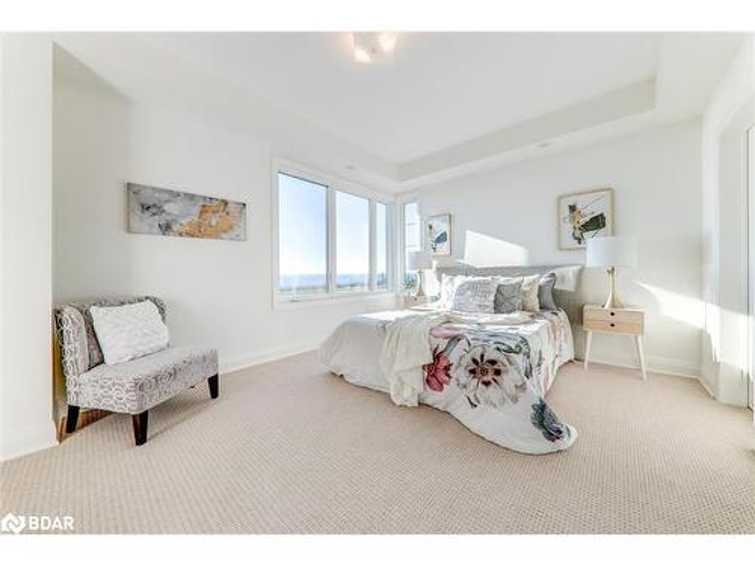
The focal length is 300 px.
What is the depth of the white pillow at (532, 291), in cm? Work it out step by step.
Edge pixels: (531, 275), (530, 312)
Real span ≈ 38.2 cm
Span in pixels = √((531 - 530)² + (312 - 275)²) = 37 px
Depth = focal length · real span / span in pixels = 300 · 38.2 / 37 = 309.7 cm
